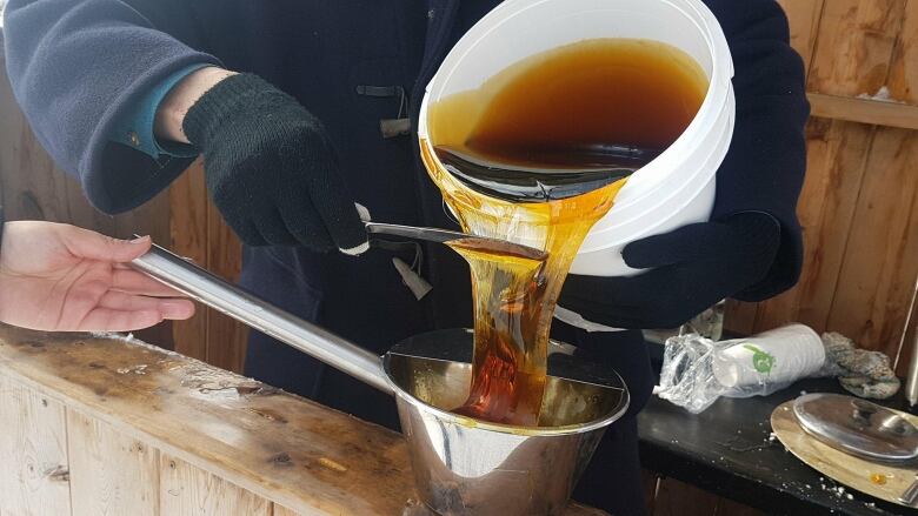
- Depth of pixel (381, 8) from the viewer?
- 41.9 inches
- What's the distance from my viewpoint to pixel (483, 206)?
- 34.3 inches
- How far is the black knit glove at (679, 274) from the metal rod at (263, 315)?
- 13.1 inches
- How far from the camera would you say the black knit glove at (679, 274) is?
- 35.6 inches
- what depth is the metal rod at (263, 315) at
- 35.0 inches
